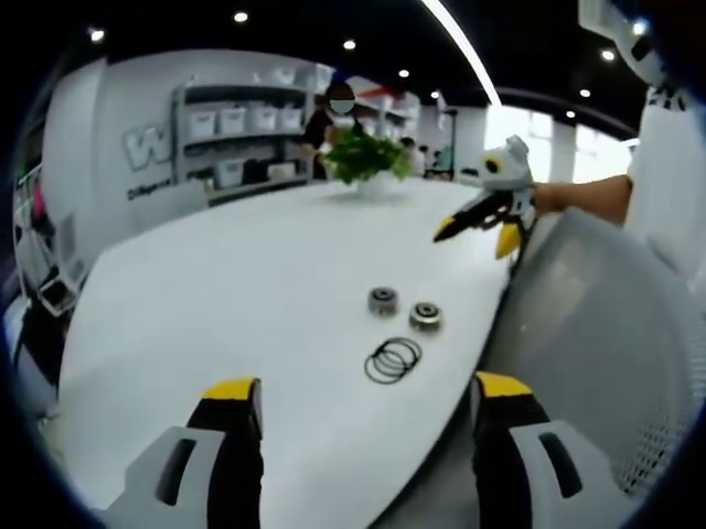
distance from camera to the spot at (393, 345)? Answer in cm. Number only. 25.6
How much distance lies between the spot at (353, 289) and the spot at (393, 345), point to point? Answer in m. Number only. 0.126
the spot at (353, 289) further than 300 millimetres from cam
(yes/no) yes
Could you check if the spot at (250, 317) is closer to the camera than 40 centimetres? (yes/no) yes
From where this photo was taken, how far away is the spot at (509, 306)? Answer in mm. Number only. 334
